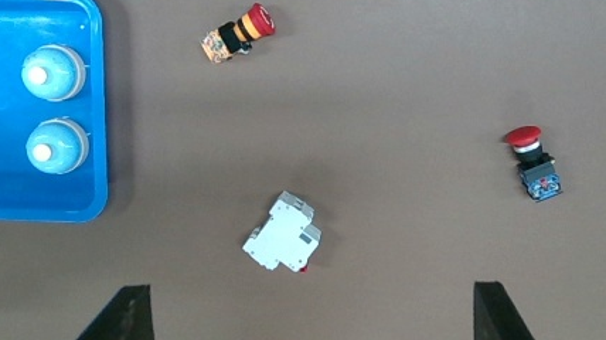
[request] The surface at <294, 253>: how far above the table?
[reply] About 36 millimetres.
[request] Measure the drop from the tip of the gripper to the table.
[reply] About 463 millimetres.
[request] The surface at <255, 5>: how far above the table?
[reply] About 21 millimetres.
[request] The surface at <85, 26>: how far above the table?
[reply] About 0 millimetres.
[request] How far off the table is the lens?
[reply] About 618 millimetres.
